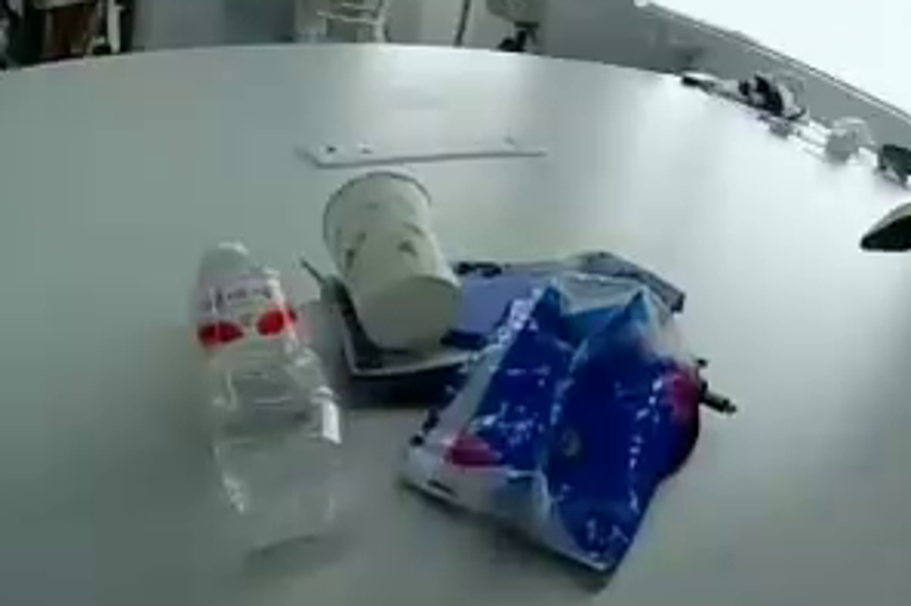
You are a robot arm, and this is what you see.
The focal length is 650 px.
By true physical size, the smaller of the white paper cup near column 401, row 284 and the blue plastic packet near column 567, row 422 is the white paper cup.
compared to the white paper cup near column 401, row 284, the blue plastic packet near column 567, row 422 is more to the right in this shot.
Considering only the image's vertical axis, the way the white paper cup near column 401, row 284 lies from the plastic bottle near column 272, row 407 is up.
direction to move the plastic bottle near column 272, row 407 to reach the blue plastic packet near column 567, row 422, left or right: right
